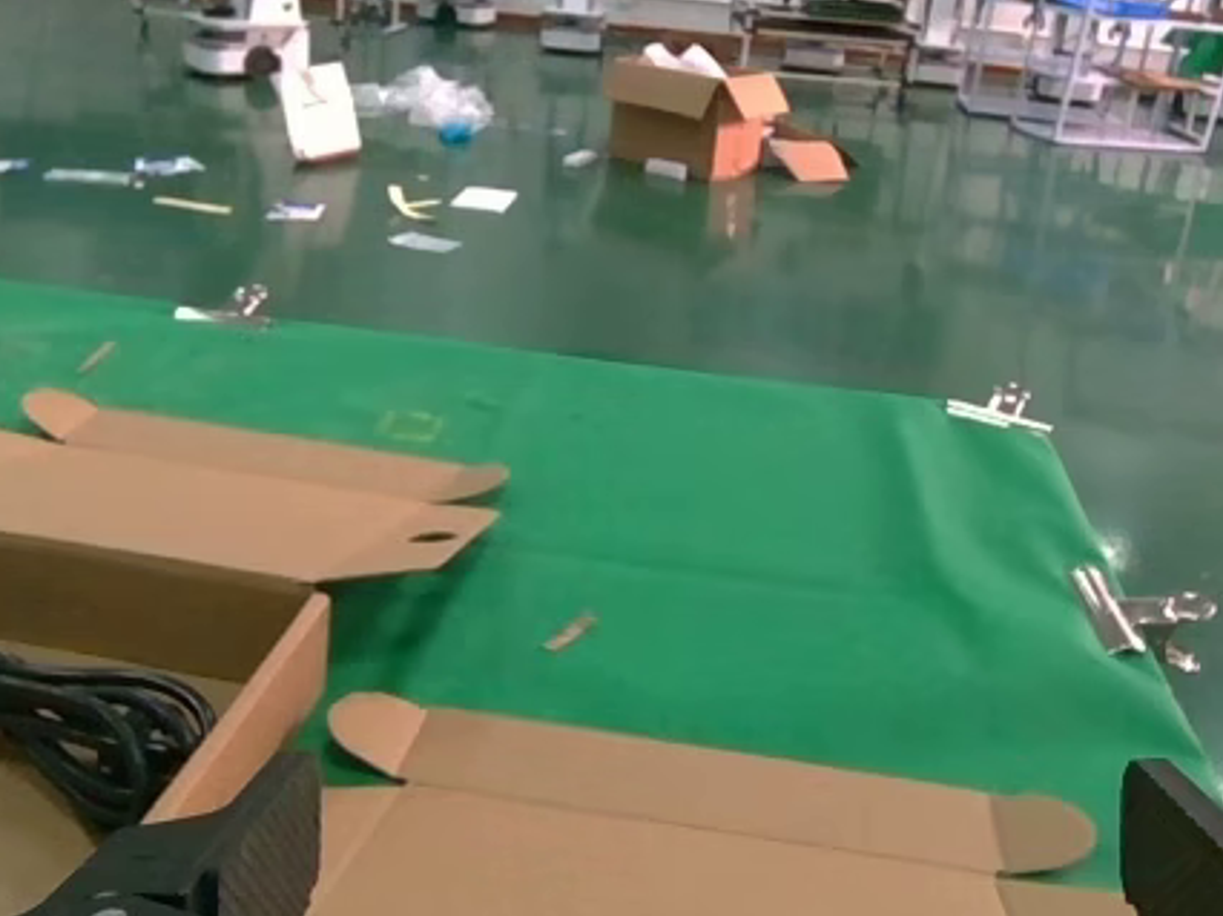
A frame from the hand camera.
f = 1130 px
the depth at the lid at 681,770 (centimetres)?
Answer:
approx. 45.2 centimetres
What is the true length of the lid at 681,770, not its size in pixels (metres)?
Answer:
approx. 0.284 metres
